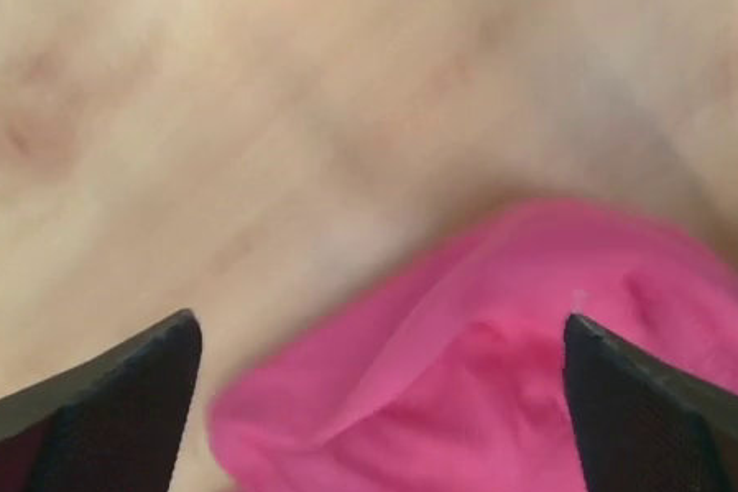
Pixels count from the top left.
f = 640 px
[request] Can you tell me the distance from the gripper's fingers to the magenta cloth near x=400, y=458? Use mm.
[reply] Something like 165 millimetres.
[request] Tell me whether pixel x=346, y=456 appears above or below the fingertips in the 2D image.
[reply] Pixel x=346, y=456 appears below the fingertips in the 2D image.
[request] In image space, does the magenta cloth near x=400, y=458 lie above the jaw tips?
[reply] No.
